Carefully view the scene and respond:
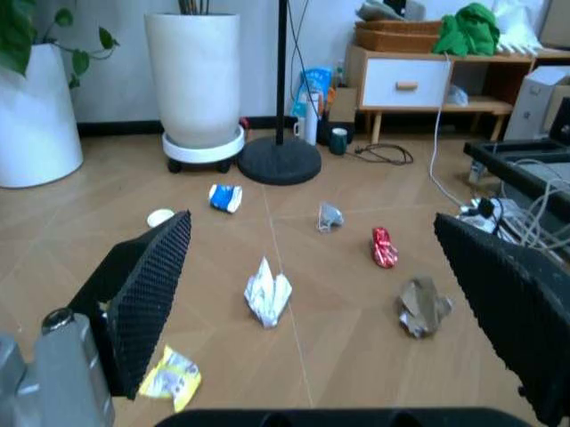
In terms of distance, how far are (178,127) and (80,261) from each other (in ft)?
1.818

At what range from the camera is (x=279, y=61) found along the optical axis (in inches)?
50.66

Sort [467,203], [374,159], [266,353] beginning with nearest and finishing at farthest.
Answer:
[266,353] → [467,203] → [374,159]

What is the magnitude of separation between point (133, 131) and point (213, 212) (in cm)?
90.4

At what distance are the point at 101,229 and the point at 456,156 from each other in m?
1.743

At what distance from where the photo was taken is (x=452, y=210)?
1178 mm

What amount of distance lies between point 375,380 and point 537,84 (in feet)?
5.421

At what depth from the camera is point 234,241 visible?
98.3 cm

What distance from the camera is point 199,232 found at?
1.016 meters

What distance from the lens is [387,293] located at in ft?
2.728

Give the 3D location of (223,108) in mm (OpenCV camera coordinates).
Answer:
(-259, -346, 1239)

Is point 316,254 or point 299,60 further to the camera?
point 299,60

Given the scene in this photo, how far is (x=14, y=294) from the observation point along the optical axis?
30.83 inches

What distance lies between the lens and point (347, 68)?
1.700 m

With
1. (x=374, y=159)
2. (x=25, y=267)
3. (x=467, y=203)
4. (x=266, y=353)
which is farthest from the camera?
(x=374, y=159)

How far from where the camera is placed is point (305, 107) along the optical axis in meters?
1.628

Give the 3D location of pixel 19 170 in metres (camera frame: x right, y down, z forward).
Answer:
(-1.090, -0.135, 1.165)

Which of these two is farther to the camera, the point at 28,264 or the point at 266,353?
the point at 28,264

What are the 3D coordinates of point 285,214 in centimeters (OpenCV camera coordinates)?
(1.1, 0.2, 111.4)

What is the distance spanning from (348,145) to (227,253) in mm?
982

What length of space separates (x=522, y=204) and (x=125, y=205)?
1.592 meters

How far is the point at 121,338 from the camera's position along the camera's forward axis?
0.066 m

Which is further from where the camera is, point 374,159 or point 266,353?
point 374,159
